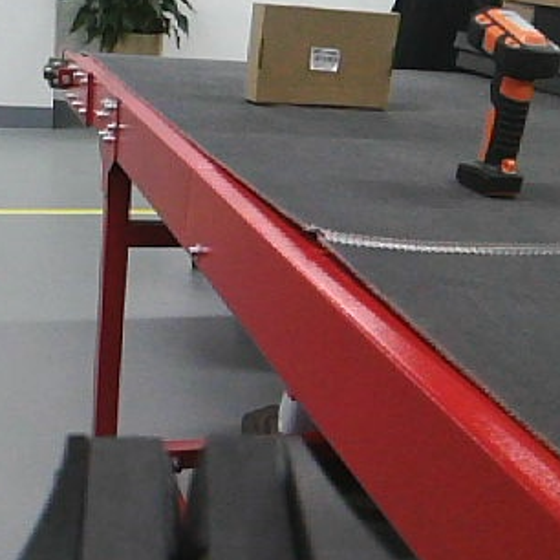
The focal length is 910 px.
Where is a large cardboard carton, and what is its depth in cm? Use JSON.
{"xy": [312, 55], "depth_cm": 107.9}
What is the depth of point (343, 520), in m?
0.101
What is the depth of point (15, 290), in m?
2.592
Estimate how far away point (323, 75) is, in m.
1.084
